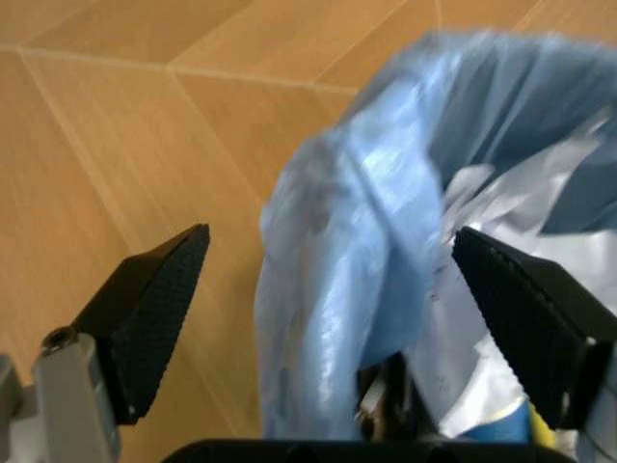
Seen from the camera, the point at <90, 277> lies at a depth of 36 cm.
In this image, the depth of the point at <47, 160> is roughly 39 cm.
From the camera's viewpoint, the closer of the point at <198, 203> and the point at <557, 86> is the point at <557, 86>.
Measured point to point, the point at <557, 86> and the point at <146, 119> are 44 cm apart.
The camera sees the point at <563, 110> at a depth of 16 cm.
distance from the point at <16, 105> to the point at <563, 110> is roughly 58 cm
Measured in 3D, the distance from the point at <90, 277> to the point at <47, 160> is 14 cm.
